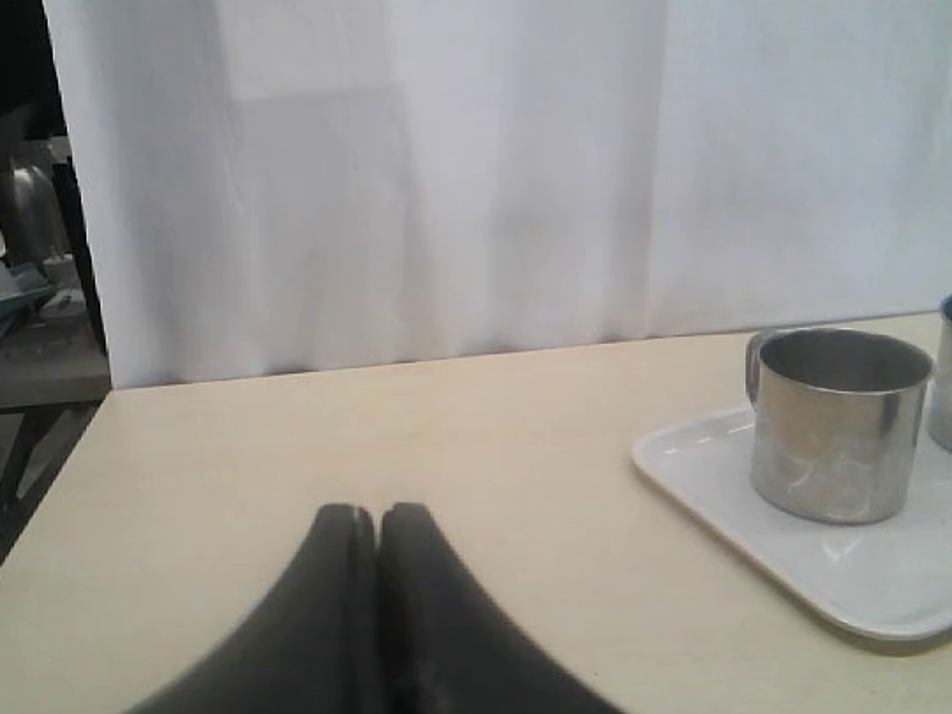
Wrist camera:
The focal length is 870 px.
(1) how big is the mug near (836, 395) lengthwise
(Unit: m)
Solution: 0.106 meters
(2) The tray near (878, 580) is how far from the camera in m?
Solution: 0.413 meters
